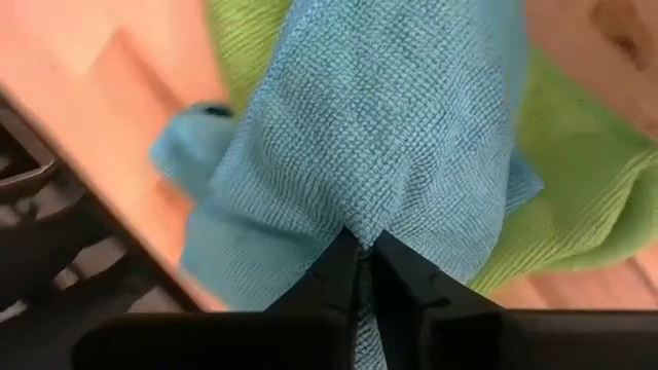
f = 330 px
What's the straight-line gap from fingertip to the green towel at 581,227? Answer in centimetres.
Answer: Around 8.5 cm, I'd say.
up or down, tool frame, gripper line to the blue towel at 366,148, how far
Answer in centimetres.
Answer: The blue towel at 366,148 is 3.0 cm up.
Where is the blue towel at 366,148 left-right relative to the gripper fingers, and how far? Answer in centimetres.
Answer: Just about 0.1 cm to the left.
